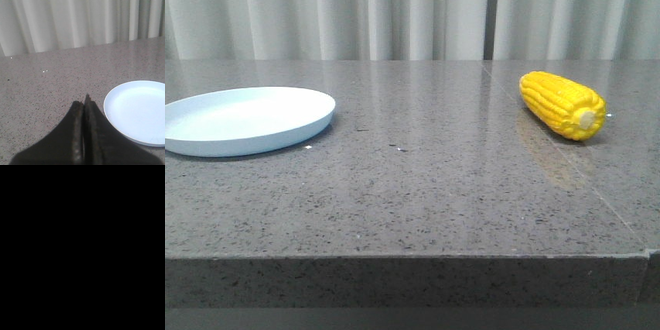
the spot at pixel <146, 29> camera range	72 centimetres
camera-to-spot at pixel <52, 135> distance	8 centimetres
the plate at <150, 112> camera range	37 centimetres
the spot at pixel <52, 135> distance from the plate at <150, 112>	33 centimetres
